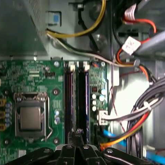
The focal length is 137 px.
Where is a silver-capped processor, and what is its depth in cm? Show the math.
Location: (30, 118)
Opposite edges: (30, 107), (30, 130)
Size in pixels = 130 - 107 = 23 px
Actual size ≈ 3.4 cm
Depth = focal length * actual size / size in pixels = 137 * 3.4 / 23 = 20.3 cm
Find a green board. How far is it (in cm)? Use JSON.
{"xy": [36, 74], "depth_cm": 21.0}
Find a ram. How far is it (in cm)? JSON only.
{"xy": [68, 103], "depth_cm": 20.6}
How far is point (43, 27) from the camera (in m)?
0.163
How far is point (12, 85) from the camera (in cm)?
20.8
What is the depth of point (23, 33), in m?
0.127
